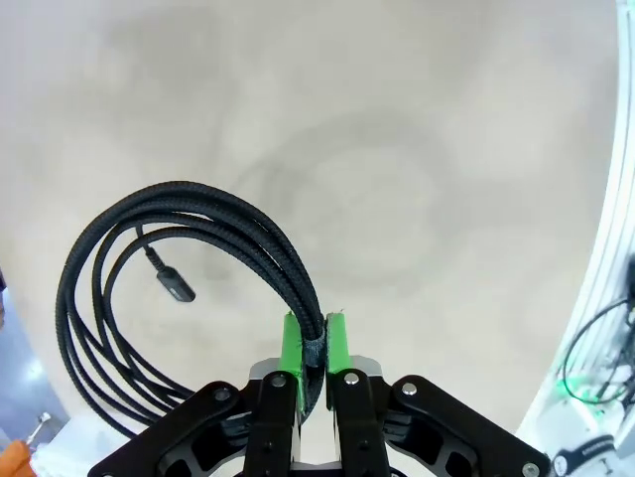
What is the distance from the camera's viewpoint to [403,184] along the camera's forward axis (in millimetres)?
238

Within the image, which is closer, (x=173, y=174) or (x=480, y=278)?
(x=173, y=174)

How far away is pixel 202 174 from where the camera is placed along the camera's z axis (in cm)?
24.0

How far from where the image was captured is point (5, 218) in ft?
0.858

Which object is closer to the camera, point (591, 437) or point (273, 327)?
point (273, 327)

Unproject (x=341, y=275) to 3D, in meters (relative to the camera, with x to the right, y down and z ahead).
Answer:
(0.019, 0.023, 0.268)

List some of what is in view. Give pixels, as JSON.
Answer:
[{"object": "cord", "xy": [183, 233]}, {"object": "small flat plug", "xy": [176, 286]}]

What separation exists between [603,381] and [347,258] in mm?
603

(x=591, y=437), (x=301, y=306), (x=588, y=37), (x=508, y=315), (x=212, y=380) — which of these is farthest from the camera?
(x=591, y=437)

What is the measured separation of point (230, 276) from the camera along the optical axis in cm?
27.2

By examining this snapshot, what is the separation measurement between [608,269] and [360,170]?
0.456m

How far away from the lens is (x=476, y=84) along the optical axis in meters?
0.207

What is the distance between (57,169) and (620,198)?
2.138 feet

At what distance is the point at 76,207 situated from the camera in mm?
253

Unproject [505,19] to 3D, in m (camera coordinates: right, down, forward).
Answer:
(0.128, -0.152, 0.185)

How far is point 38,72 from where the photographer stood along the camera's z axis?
0.675 feet

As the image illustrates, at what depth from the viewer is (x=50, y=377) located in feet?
1.146

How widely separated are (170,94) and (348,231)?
15.7 centimetres
